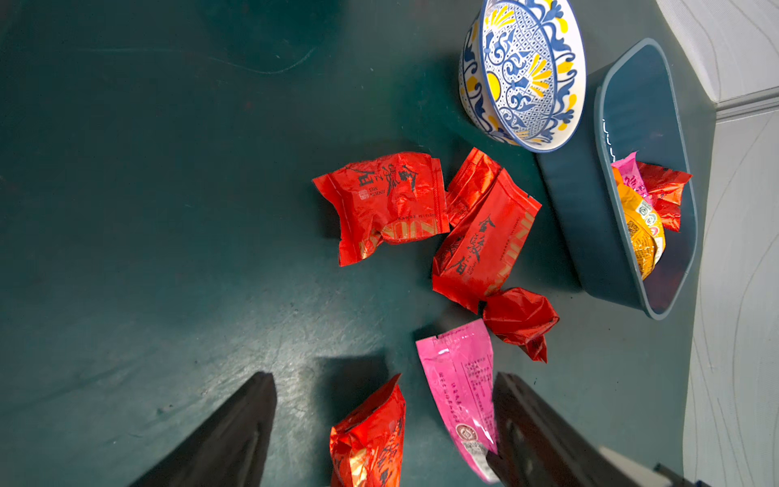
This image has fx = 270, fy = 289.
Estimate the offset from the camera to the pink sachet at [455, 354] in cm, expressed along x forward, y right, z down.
(20.6, 5.2, 8.2)
